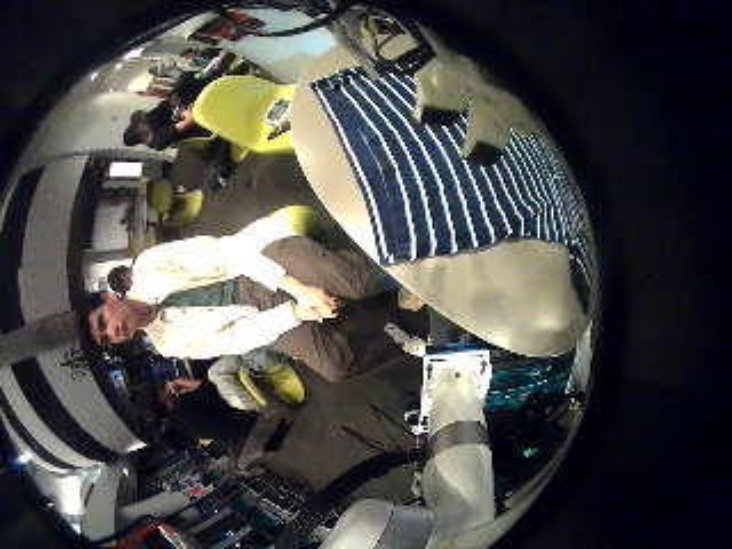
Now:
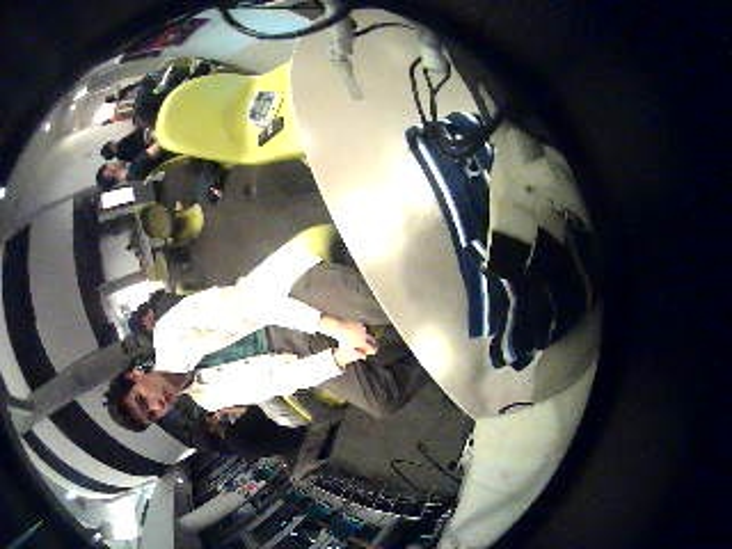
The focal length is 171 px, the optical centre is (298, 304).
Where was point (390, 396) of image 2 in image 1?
[342, 358]
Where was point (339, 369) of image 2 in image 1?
[296, 321]
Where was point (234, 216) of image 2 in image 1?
[231, 203]
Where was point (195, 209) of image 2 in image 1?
[196, 194]
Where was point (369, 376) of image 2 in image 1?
[324, 337]
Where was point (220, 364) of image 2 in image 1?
[186, 306]
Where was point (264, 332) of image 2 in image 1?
[232, 283]
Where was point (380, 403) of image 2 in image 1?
[331, 362]
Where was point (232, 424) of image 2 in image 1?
[181, 396]
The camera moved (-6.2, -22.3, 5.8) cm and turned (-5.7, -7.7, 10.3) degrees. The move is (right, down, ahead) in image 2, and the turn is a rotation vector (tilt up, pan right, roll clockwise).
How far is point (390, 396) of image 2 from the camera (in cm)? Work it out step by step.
Match in image 1: (342, 358)
Lens distortion: too large to triangulate
Depth: about 49.3 cm
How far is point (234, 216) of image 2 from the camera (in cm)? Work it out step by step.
Match in image 1: (231, 203)
Lens distortion: too large to triangulate
Depth: about 155.0 cm
